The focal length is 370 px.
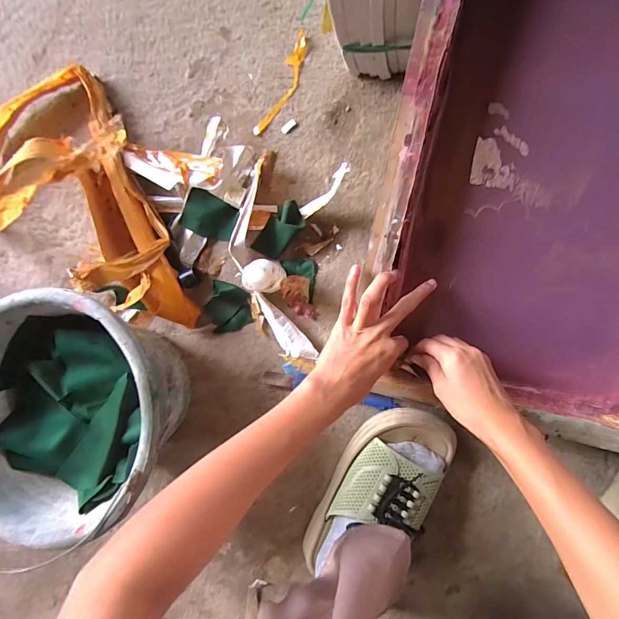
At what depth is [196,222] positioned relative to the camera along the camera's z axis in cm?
48.4

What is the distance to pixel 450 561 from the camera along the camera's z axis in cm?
45.8

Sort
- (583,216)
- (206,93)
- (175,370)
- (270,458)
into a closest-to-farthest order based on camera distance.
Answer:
1. (270,458)
2. (583,216)
3. (175,370)
4. (206,93)

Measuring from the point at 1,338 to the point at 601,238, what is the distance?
623mm

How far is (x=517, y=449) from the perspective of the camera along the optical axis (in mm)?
304

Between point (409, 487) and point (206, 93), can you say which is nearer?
point (409, 487)

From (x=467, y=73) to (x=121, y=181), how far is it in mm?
420

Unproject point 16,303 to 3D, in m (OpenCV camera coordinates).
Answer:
(-0.289, -0.005, 0.365)

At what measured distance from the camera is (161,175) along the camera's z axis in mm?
477

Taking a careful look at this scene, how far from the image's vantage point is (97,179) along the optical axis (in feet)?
1.69

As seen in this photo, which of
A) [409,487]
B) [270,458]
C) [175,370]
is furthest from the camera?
[175,370]

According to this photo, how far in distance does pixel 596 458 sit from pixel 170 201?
62.6 cm

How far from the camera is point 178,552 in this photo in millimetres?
251

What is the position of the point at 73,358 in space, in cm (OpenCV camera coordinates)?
(-26.1, 5.5, 41.1)

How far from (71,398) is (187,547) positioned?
257mm

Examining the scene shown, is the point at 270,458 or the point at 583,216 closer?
the point at 270,458

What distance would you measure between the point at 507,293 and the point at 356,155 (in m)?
0.25

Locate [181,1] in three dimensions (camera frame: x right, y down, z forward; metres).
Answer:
(-0.173, -0.417, 0.503)

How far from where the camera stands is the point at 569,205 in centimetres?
35.9

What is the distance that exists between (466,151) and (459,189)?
3.5 centimetres

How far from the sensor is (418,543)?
0.46 meters

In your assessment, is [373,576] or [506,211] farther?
[506,211]

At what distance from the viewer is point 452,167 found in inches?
14.54
